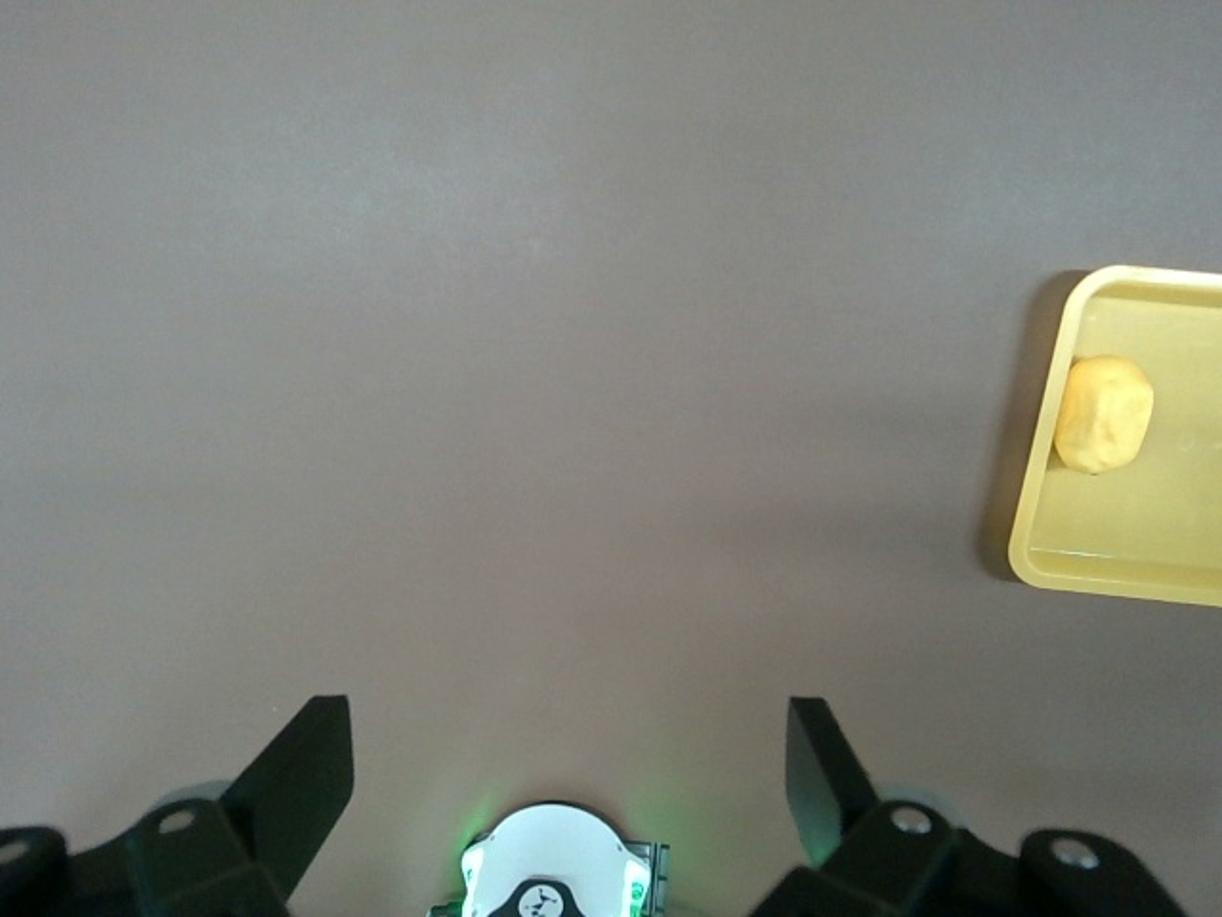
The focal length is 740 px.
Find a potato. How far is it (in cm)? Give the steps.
Location: (1110, 392)
Edge pixels: (1091, 473), (1118, 358)
Size in pixels = √((1118 - 1091)² + (473 - 358)²) = 118 px
True size ≈ 8.9 cm
Distance = focal length × true size / size in pixels = 740 × 8.9 / 118 = 55.8 cm
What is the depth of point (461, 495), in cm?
65.2
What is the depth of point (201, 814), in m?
0.107
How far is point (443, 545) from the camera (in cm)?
66.3
